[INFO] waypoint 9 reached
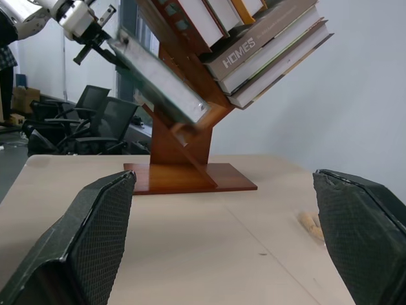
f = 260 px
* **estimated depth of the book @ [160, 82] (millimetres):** 345
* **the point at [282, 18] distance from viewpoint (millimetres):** 451
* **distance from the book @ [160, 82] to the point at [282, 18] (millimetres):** 267
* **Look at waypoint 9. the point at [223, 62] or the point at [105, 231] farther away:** point at [223, 62]
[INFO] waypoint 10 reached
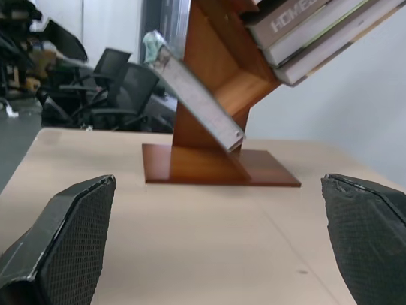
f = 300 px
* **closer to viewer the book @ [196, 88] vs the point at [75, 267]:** point at [75, 267]
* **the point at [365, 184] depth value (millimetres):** 84
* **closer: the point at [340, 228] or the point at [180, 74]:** point at [340, 228]
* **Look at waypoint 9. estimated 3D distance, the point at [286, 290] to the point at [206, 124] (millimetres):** 322
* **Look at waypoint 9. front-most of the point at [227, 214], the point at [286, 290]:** point at [286, 290]
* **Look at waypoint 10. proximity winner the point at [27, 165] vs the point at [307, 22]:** point at [307, 22]
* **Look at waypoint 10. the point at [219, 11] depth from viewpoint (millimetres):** 471
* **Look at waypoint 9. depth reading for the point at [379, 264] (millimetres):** 63
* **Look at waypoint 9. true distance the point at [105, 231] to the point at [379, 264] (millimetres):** 73
